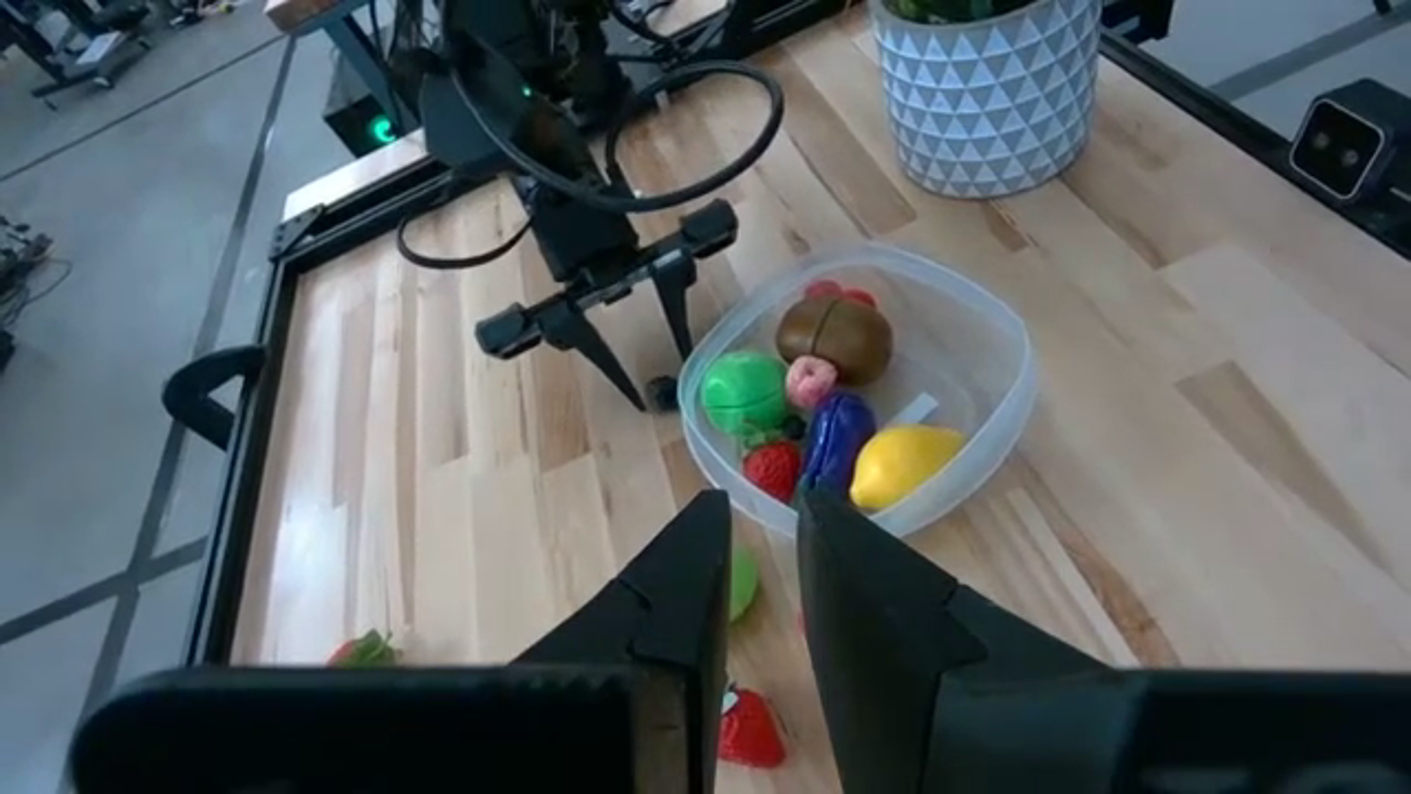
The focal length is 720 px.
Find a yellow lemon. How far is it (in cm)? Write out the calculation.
Position in the image: (909, 453)
Edge pixels: (880, 431), (920, 484)
Size in pixels = √((920 − 880)² + (484 − 431)²) = 66 px
Actual size ≈ 3.2 cm
Depth = focal length × actual size / size in pixels = 720 × 3.2 / 66 = 34.9 cm
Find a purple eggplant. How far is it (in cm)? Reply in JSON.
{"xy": [845, 422], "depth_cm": 36.7}
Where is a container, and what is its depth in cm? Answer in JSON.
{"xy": [962, 356], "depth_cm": 41.4}
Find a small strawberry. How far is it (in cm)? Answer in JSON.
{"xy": [752, 742], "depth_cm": 31.4}
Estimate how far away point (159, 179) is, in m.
3.46
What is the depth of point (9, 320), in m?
3.07
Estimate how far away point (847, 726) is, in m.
0.08
